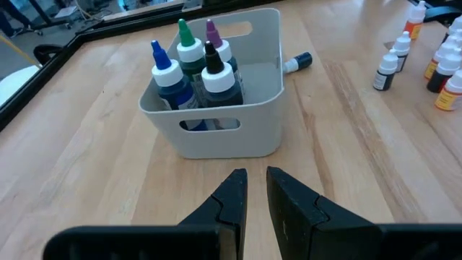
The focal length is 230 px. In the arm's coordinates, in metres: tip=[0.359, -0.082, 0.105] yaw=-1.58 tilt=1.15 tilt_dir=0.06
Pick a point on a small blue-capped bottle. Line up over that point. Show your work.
Small blue-capped bottle: at (177, 96)
Spot straight below the gripper: (268, 254)
Gap right in the image ~ -0.068 m
Gap up in the image ~ 0.118 m
Image right, in the arm's axes = (cos(yaw), sin(yaw)) = (cos(-1.58), sin(-1.58)) = (-0.009, -1.000)
Image up, in the arm's axes = (-sin(yaw), cos(yaw)) = (1.000, -0.009)
Move = gap right * image right + gap up * image up = -0.068 * (-0.009, -1.000) + 0.118 * (1.000, -0.009) = (0.119, 0.067) m
New position = tip + move = (0.359, -0.082) + (0.119, 0.067) = (0.478, -0.015) m
Length of the move = sqrt(0.119**2 + 0.067**2) = 0.137 m
Lined up before moving (within 0.02 m)? 0.137 >= 0.02, so no
